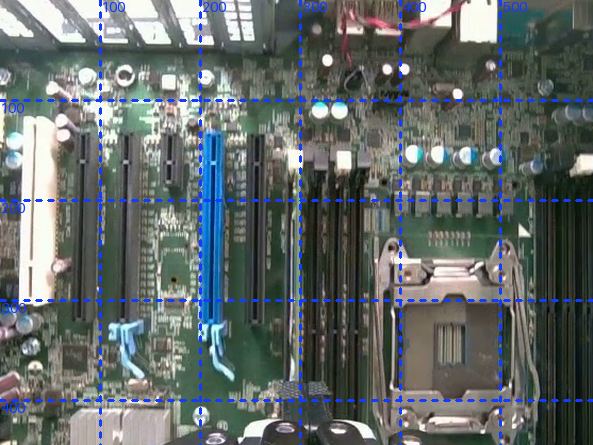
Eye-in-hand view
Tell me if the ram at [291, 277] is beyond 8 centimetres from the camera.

Yes

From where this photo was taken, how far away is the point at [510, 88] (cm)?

About 21.8 centimetres

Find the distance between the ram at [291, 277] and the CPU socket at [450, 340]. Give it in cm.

About 8.4 centimetres

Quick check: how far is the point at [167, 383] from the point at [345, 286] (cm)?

About 9.9 centimetres

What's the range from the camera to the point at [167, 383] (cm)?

About 19.9 centimetres

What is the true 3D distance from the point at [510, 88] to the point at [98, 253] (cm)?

About 22.3 centimetres

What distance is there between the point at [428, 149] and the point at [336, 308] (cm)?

About 9.2 centimetres

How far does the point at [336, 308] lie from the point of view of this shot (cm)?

About 20.3 centimetres

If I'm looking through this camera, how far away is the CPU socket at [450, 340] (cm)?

About 20.6 centimetres

